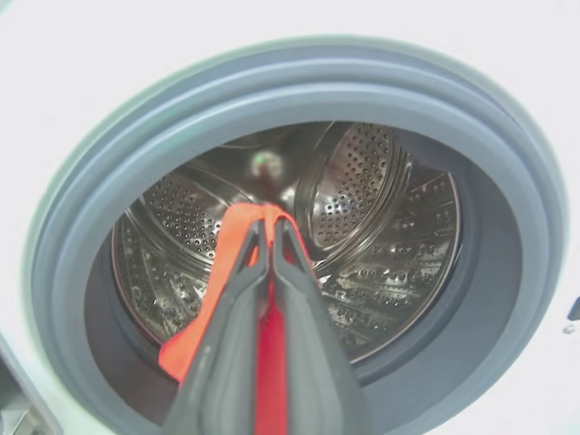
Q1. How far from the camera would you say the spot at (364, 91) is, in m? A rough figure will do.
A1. 0.13m

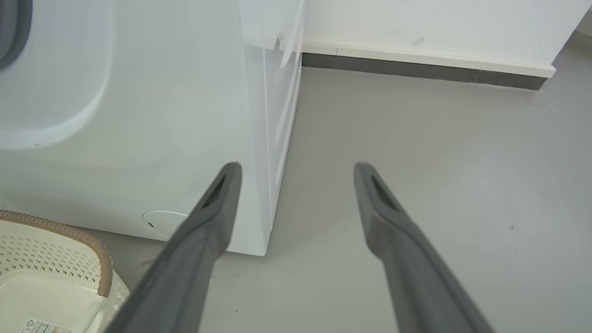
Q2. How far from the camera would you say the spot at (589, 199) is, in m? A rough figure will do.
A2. 0.56m

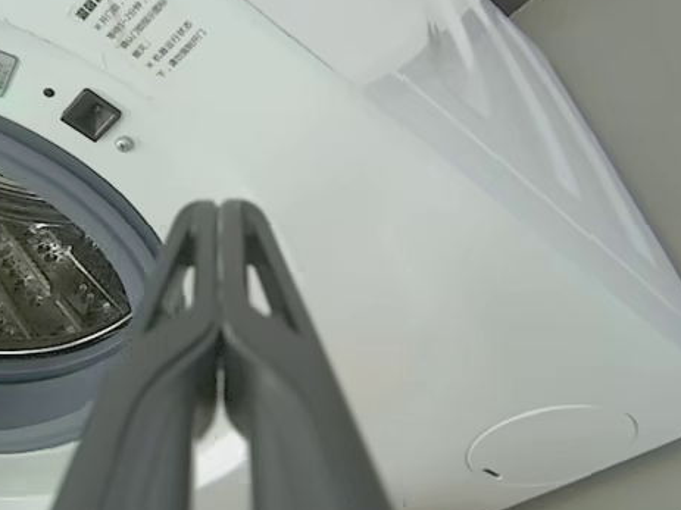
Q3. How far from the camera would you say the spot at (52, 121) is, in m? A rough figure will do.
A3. 0.33m

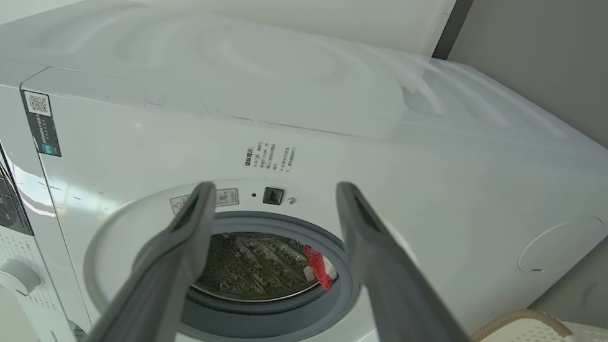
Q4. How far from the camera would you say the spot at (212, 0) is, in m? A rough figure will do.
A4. 0.73m

